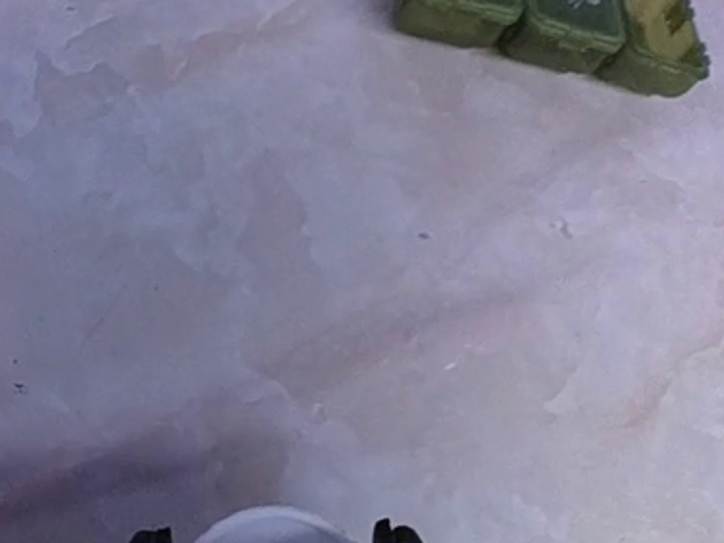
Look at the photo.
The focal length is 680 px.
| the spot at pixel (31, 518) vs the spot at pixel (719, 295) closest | spot at pixel (31, 518) |
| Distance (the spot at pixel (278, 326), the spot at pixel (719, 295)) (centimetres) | 11.8 |
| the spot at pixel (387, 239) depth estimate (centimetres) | 14.7 |
